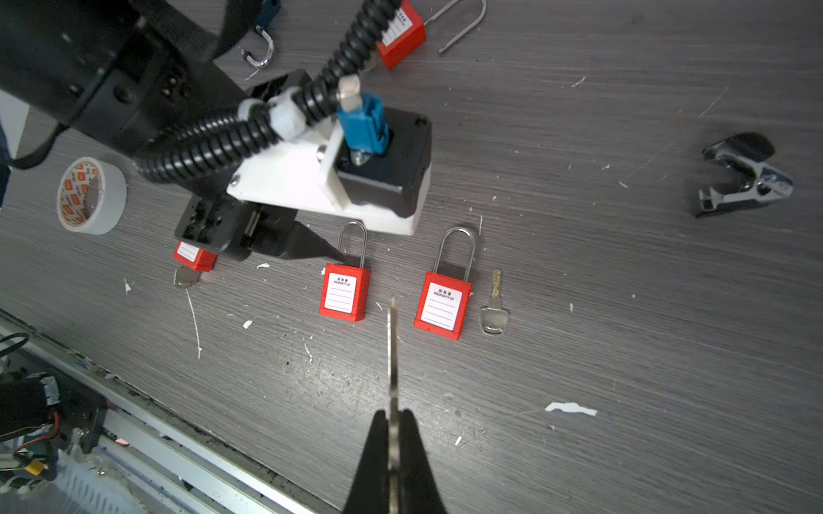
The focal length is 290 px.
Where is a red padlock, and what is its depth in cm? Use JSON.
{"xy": [444, 298], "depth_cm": 23.4}
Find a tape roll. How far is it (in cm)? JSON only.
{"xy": [84, 218], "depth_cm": 39.6}
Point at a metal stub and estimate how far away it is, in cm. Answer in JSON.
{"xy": [187, 275], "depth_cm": 32.7}
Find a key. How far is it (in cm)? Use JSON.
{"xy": [493, 313], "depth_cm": 23.9}
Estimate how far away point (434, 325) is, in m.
0.234
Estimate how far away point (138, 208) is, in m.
0.371
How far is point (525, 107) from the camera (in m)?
0.251
